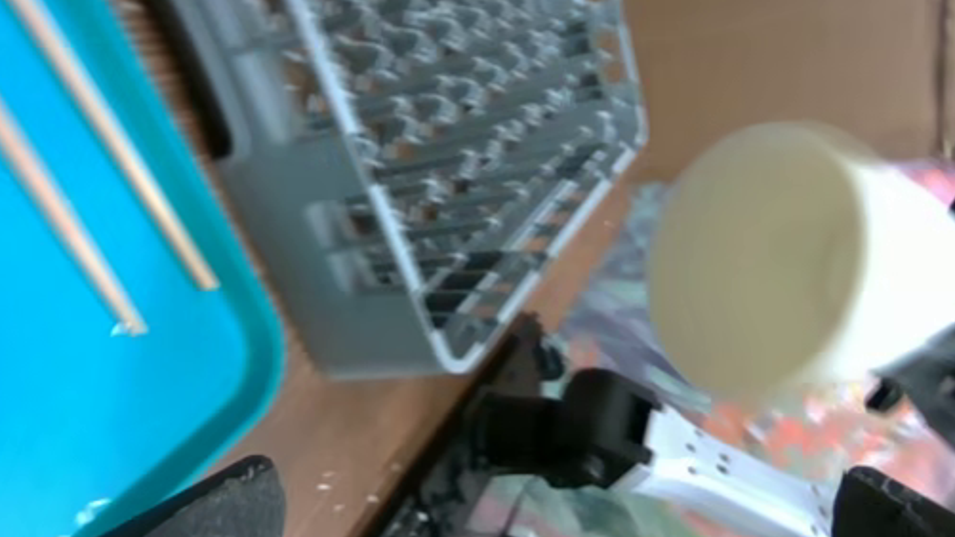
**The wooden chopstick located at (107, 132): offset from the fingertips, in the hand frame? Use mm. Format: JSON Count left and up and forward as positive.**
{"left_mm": 221, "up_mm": 1, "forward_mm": 227}

